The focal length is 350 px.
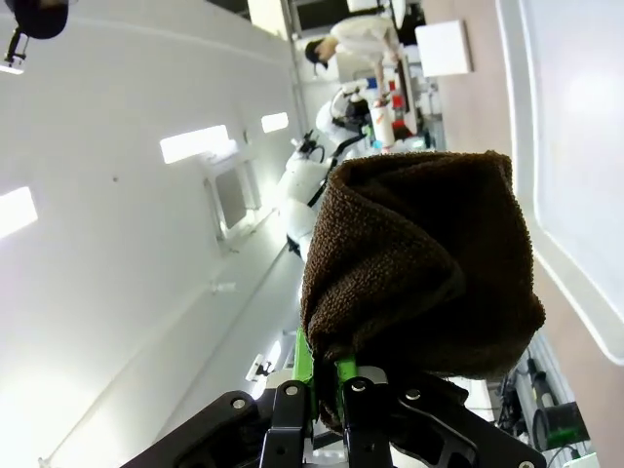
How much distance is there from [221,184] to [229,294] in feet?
3.31

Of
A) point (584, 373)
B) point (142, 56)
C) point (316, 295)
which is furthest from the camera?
point (142, 56)

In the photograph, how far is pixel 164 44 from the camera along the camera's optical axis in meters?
2.41

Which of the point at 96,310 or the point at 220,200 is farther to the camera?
the point at 220,200

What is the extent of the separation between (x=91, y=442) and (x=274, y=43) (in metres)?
5.39

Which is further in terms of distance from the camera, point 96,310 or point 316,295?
point 96,310

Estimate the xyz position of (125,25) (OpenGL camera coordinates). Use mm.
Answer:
(-1316, 1526, -1952)

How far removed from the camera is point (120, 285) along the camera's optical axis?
1900 millimetres

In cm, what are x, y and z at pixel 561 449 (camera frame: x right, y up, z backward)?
(46.0, -38.4, -45.2)

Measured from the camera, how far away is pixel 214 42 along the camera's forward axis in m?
3.20

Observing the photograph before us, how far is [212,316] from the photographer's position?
277.8 centimetres

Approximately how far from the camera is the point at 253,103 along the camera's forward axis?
156.10 inches

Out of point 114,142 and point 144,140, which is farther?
point 144,140

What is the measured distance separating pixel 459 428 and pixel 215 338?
2912 mm

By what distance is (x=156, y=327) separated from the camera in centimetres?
213.1

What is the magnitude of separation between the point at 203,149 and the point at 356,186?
3.07m

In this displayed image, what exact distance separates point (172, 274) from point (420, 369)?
2492mm

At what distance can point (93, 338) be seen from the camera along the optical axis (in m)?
1.62

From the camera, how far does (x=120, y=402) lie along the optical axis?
5.547 ft

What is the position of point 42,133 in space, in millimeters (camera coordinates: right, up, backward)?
(-1389, 559, -1408)

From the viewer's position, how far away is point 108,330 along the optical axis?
5.738 feet

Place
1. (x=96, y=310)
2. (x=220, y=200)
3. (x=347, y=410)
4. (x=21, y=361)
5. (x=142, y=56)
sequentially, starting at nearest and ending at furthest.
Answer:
(x=347, y=410) < (x=21, y=361) < (x=96, y=310) < (x=142, y=56) < (x=220, y=200)

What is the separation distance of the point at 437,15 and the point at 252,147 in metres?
3.23
